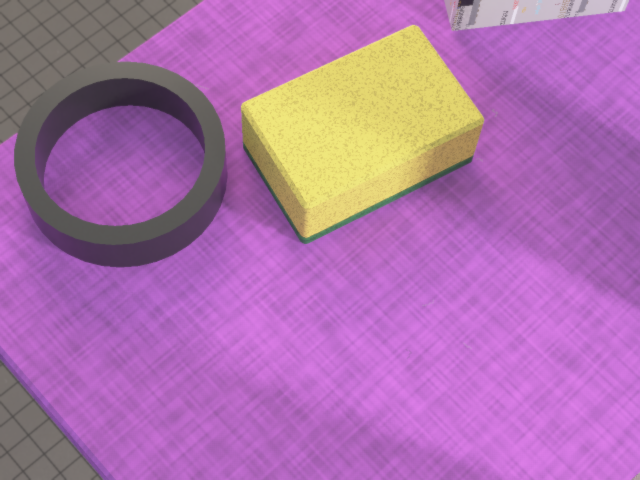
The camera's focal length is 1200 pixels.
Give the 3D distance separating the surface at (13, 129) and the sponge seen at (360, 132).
About 1.087 metres.

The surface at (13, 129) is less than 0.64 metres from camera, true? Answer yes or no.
No.

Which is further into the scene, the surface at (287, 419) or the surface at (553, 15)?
The surface at (553, 15).

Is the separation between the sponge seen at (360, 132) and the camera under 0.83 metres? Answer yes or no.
Yes.

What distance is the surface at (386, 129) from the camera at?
About 0.529 metres.

